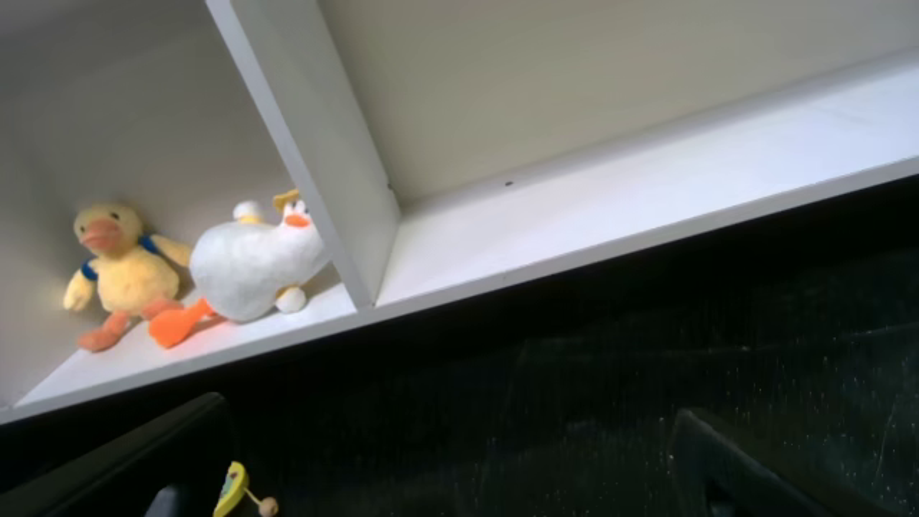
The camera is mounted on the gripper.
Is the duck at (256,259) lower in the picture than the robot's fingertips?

No

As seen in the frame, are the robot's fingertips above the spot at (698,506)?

Yes

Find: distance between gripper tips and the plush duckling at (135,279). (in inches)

About 16.8 inches

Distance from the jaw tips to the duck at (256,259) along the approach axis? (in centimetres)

About 19.4 centimetres

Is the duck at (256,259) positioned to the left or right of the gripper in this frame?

Left

